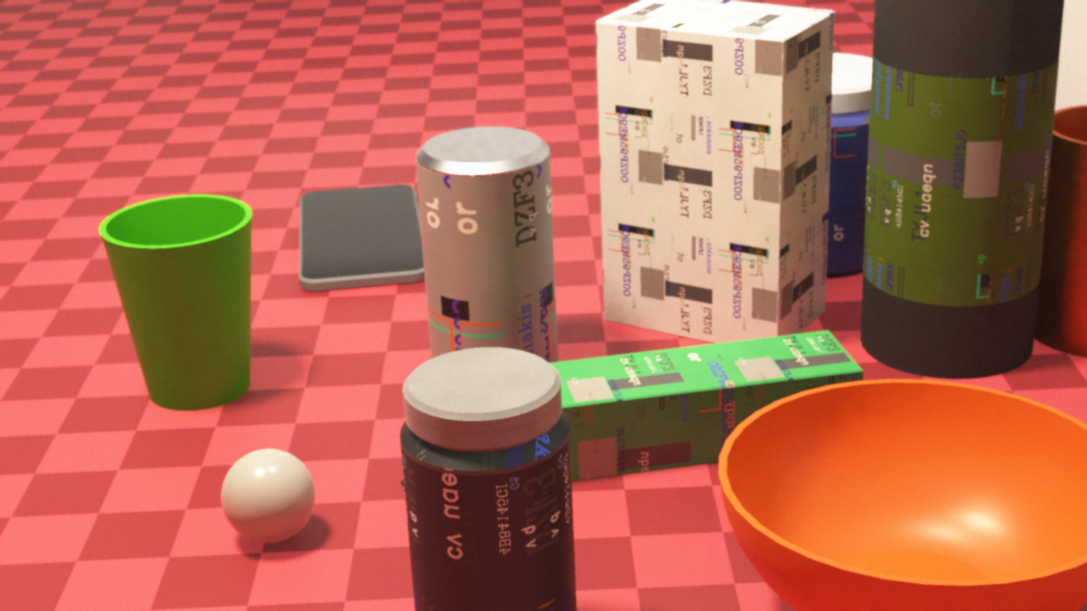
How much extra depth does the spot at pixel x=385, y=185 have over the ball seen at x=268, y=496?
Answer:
About 41.8 centimeters.
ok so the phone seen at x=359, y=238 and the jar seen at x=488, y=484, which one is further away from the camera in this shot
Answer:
The phone lies farther out.
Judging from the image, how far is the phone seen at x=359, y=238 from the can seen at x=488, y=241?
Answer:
Around 23.8 centimeters.
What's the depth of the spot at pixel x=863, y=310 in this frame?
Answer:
Estimated at 83.5 centimeters.
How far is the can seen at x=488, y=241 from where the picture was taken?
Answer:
Its depth is about 77.2 centimeters.
